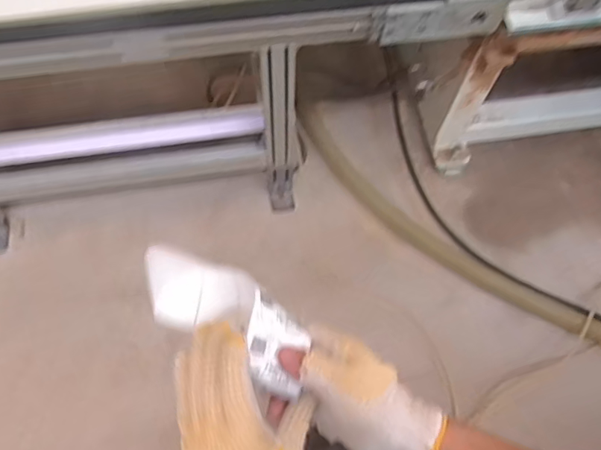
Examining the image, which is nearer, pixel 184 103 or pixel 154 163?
pixel 154 163

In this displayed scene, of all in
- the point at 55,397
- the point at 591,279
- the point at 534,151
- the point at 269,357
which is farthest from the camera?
the point at 534,151

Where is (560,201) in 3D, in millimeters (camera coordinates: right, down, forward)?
(878, -79, 1668)

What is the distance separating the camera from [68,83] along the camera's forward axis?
1.634 meters

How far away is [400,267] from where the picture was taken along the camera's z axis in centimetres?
157.7

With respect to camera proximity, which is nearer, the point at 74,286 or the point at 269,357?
the point at 269,357

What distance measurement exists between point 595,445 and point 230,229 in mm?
1202

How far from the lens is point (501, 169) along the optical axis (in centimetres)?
168.6

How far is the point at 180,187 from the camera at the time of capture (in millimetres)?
1598

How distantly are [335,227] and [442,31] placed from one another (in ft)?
2.373

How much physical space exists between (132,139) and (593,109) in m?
1.557

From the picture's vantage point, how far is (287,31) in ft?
3.502

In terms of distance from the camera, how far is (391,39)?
110.6 centimetres

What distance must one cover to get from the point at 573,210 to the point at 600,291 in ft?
0.928

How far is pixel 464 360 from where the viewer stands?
144.3 centimetres

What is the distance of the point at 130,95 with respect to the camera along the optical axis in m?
1.735

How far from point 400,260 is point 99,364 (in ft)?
3.139

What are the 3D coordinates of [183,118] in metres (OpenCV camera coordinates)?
(-0.341, -0.312, 1.441)

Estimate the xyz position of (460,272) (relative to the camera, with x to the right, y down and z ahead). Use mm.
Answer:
(522, 155, 1611)

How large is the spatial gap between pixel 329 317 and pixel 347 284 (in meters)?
0.119

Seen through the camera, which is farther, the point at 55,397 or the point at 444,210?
the point at 444,210

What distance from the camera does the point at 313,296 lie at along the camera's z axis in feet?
5.230

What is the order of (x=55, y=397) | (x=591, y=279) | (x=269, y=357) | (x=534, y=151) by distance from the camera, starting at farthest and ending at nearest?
(x=534, y=151)
(x=591, y=279)
(x=55, y=397)
(x=269, y=357)
